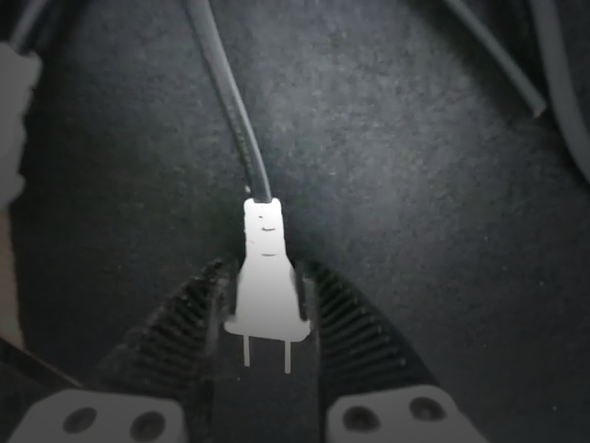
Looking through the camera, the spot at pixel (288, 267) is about 11.5 cm away.
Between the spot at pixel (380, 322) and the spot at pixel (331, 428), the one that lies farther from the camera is the spot at pixel (380, 322).
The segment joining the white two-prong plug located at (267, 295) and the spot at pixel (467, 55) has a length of 7.5 cm.
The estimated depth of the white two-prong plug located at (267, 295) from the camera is 11.5 cm.
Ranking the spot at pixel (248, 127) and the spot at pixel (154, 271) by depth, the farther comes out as the spot at pixel (154, 271).
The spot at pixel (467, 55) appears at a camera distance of 8.9 cm.
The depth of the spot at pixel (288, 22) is 8.6 cm.
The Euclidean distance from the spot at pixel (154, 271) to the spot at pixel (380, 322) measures 6.5 cm.
